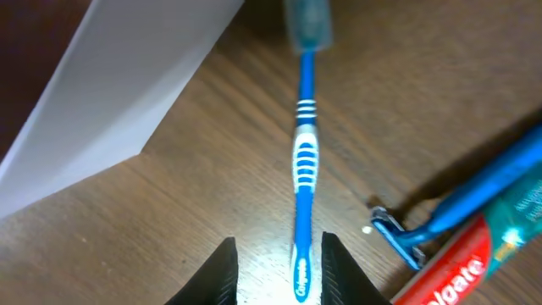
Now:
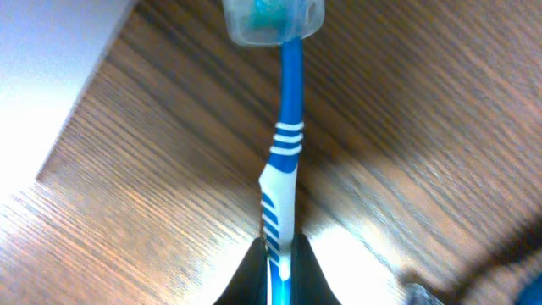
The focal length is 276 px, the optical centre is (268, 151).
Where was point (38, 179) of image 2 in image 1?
[142, 151]
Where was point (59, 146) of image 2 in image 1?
[158, 130]
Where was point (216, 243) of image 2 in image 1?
[258, 191]
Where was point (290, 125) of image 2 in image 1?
[307, 116]
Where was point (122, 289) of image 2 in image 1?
[193, 225]
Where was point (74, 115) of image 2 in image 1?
[171, 109]
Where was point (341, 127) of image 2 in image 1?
[337, 117]
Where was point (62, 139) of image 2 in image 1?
[161, 124]
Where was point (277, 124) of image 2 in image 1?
[299, 115]
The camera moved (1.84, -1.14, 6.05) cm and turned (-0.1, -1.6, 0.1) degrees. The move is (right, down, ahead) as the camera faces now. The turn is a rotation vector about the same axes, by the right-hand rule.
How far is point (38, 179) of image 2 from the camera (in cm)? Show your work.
In image 1: (142, 151)
Lens distortion: small
Without the rotation = (142, 151) rotated by (0.1, 1.6, -0.1) degrees = (151, 151)
Shift in x = 151 − 38 = 113 px
Pixels from centre = 151 − 268 = -117 px
Depth = (focal length × move right − pixels from centre × move ahead) / shift = (276 × 1.84 − (-117) × 6.05) / 113 = (507.84 − (-707.85)) / 113 = 1215.69 / 113 = 10.8 cm
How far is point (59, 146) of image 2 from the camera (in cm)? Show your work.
In image 1: (158, 130)
Lens distortion: small
Without the rotation = (158, 130) rotated by (0.1, 1.6, -0.1) degrees = (167, 130)
Shift in x = 167 − 59 = 108 px
Pixels from centre = 167 − 268 = -101 px
Depth = (focal length × move right − pixels from centre × move ahead) / shift = (276 × 1.84 − (-101) × 6.05) / 108 = (507.84 − (-611.05)) / 108 = 1118.89 / 108 = 10.4 cm
